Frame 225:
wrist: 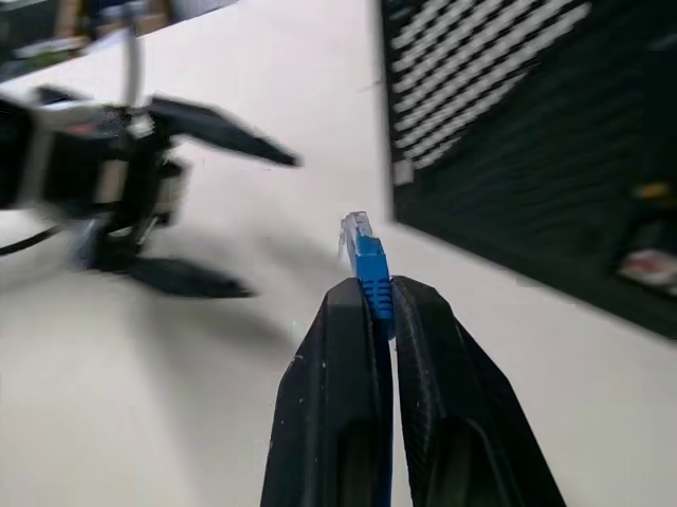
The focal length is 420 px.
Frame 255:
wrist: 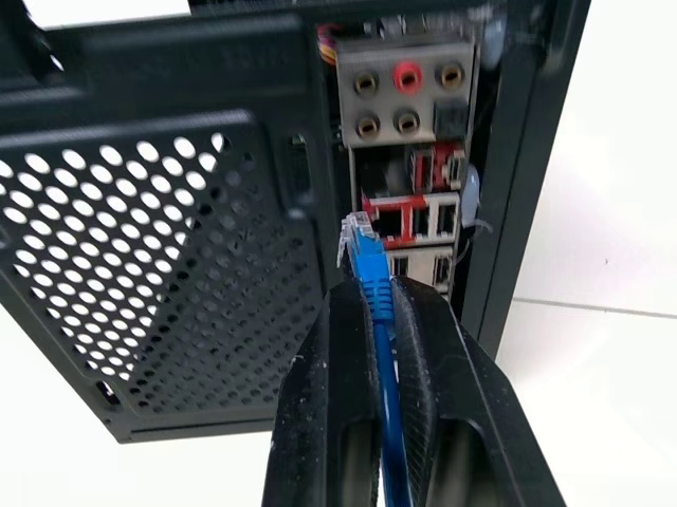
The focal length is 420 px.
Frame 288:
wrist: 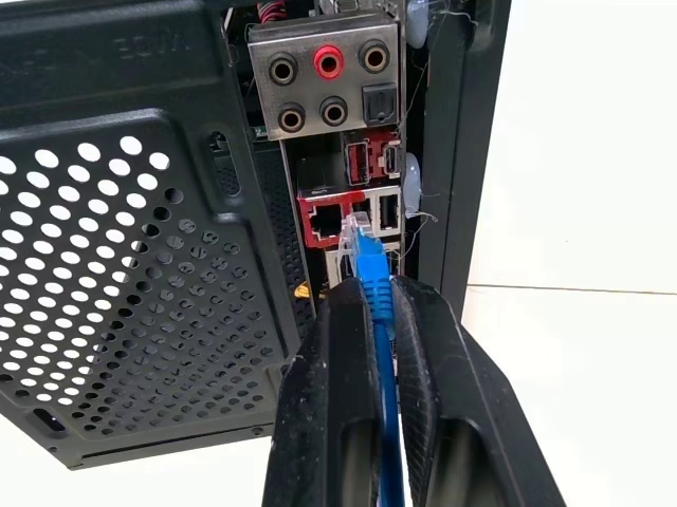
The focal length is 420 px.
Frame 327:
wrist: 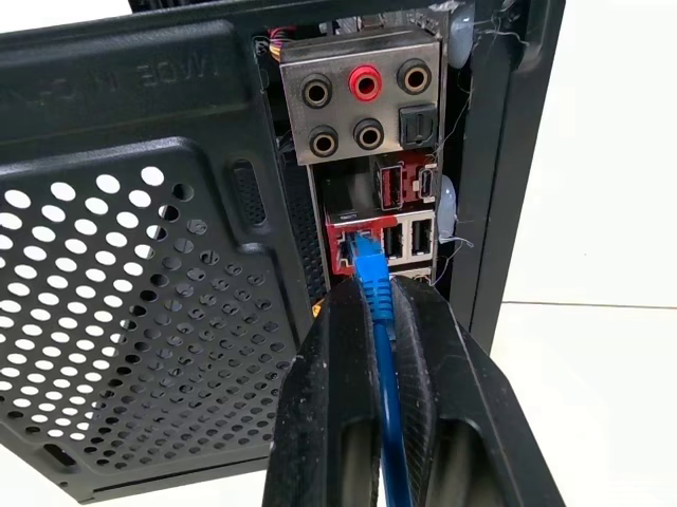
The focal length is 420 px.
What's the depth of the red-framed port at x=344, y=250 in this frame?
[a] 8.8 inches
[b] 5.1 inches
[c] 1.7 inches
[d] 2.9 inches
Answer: b
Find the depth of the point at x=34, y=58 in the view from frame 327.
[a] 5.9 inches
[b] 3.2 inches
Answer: b
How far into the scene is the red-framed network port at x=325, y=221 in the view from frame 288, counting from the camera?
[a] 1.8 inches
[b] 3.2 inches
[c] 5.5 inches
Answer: c
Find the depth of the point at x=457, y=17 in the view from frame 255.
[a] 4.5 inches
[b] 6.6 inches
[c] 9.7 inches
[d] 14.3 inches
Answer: a
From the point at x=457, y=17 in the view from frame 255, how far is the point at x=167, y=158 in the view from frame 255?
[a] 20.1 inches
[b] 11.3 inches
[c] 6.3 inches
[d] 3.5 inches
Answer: d
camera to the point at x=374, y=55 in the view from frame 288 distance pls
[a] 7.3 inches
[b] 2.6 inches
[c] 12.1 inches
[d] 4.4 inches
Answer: d
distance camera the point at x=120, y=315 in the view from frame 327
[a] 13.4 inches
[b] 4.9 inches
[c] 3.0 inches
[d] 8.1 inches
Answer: b
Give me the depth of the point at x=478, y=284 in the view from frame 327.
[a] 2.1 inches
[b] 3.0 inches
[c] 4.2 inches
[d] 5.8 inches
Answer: d
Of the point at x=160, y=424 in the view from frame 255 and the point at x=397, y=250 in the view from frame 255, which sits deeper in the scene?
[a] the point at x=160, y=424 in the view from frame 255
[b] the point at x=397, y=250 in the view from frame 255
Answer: a
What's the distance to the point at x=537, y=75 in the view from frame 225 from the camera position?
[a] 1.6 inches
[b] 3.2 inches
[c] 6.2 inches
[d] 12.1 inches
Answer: c
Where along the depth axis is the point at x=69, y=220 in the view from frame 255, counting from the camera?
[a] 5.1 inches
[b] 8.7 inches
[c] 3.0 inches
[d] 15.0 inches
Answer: a
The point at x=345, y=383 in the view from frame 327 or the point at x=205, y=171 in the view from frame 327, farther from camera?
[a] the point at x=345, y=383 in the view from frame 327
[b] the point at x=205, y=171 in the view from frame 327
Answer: b
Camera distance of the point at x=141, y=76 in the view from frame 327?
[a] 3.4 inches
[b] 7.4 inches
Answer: a
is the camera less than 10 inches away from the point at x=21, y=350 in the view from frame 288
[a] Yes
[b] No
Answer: a
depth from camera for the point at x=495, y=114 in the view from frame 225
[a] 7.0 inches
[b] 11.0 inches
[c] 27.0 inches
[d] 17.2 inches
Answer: a
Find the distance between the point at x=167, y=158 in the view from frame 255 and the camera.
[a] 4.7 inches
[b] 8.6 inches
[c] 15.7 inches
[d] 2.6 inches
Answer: a
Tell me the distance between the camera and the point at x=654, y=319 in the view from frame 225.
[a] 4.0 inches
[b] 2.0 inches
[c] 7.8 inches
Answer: c
